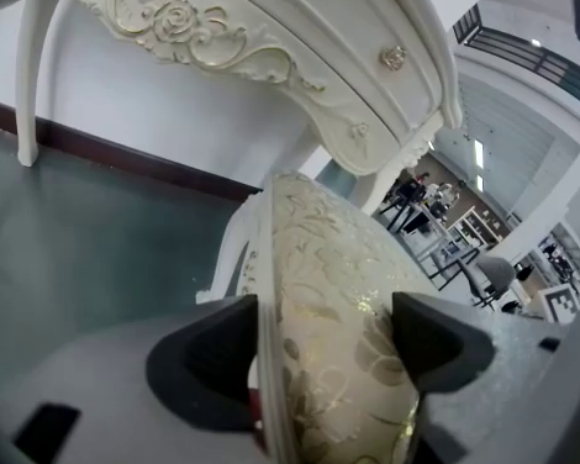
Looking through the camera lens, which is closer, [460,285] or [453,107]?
[453,107]

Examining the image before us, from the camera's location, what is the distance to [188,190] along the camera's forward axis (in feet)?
2.469

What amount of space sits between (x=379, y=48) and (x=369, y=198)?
0.303m

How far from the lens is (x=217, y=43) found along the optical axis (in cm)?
12.1

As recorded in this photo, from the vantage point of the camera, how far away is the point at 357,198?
0.421 metres

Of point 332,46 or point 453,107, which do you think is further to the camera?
point 453,107

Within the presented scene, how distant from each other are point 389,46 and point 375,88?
5.8 cm

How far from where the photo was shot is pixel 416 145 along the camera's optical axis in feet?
1.022

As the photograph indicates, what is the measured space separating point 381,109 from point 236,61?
0.199 meters

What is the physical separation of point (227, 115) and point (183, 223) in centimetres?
40.5

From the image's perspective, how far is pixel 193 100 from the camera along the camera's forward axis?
0.482 meters

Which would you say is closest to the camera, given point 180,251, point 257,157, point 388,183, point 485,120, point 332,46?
point 332,46

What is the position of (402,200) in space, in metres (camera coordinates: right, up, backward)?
(1.129, 0.298, -1.629)

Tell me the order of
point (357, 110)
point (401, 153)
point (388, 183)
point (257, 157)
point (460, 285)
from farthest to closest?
point (460, 285) → point (257, 157) → point (388, 183) → point (401, 153) → point (357, 110)

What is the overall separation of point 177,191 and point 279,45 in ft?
2.389

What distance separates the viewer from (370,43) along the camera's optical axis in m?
0.136

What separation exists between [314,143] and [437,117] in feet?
1.398

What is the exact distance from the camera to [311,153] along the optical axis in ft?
2.128

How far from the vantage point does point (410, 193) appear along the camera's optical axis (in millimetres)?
1541

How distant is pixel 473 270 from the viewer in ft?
4.312

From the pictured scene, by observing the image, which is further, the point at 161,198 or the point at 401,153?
the point at 161,198

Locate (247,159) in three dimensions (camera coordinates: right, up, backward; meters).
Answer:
(-0.177, 0.282, -0.714)

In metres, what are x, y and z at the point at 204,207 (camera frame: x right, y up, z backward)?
(-0.352, 0.091, -0.751)
